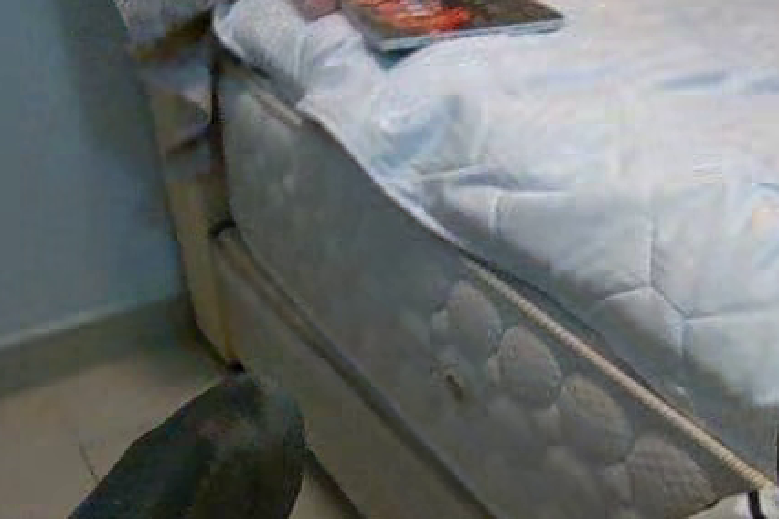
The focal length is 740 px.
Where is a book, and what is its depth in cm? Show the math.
Pixel: (450, 11)
Opposite edges: (352, 21), (560, 13)
Apparent span = √((560 - 352)² + (21 - 13)²) = 208 px
True span ≈ 22.3 cm
Distance = focal length · true span / apparent span = 740 · 22.3 / 208 = 79.3 cm
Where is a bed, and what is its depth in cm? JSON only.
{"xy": [672, 229], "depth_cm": 49.3}
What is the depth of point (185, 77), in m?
0.864
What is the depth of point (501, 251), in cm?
55.2
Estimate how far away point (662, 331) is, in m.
0.459
